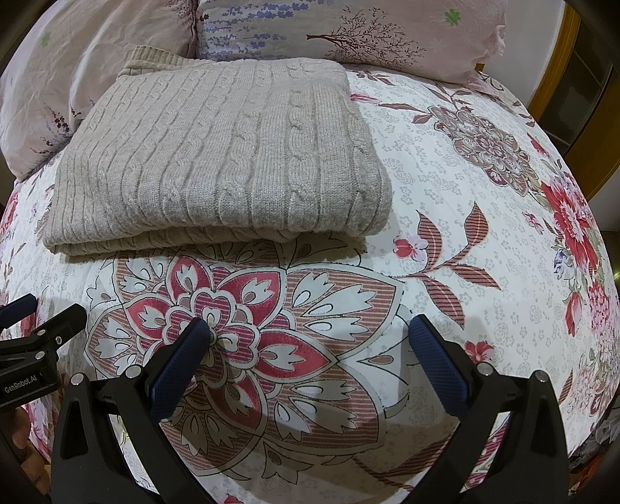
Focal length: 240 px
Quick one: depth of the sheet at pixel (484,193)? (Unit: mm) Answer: Depth: 177 millimetres.
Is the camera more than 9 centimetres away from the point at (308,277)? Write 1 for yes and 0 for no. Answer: 1
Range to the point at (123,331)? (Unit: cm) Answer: 12.8 centimetres, roughly.
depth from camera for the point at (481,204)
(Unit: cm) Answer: Depth: 17.1 centimetres.
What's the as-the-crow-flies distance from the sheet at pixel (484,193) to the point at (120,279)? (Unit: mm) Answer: ~330 millimetres
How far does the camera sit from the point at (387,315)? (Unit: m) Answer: Depth: 0.135 metres.
